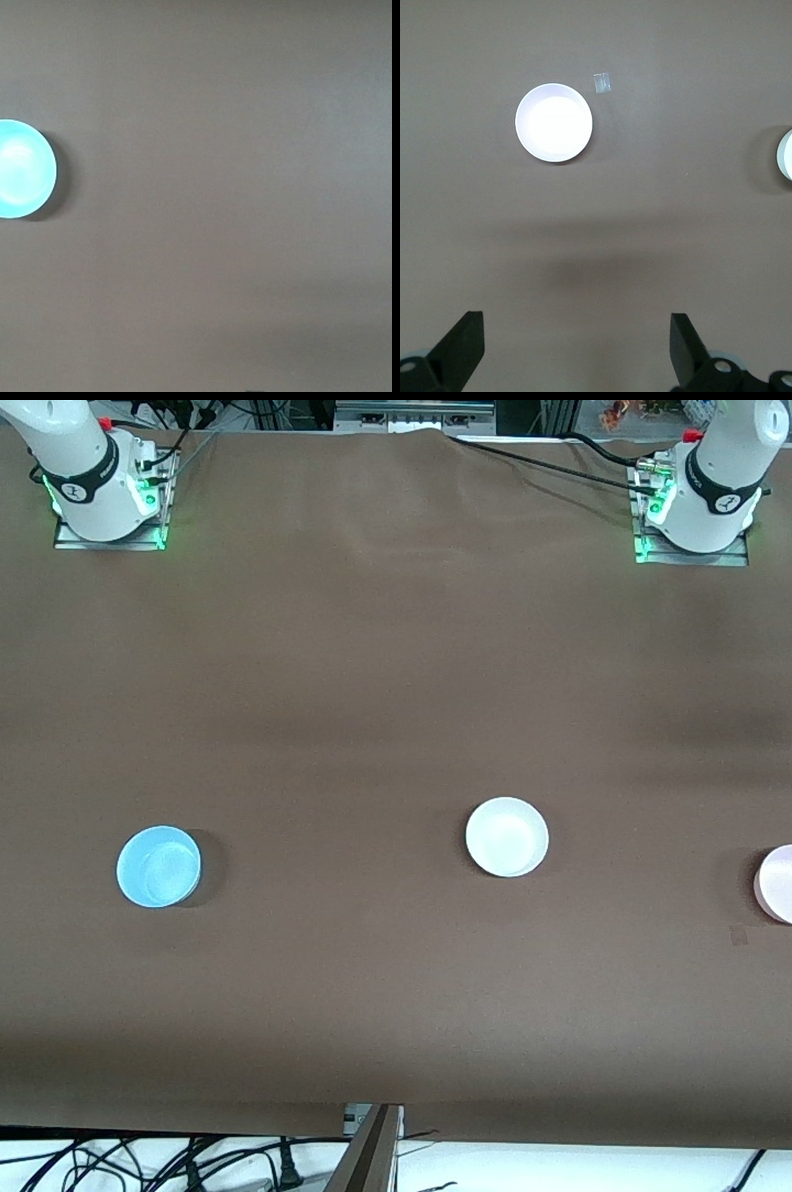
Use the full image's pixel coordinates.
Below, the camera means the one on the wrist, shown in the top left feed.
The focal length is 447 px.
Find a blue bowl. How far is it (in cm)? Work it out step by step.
Location: (7, 169)
Opposite edges: (8, 120), (8, 219)
Size in pixels = 219 - 120 = 99 px
Physical size: about 12.3 cm
Distance from the camera = focal length * physical size / size in pixels = 447 * 12.3 / 99 = 55.5 cm
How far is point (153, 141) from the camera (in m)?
0.58
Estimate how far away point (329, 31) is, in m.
0.56
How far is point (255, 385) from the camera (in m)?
0.62
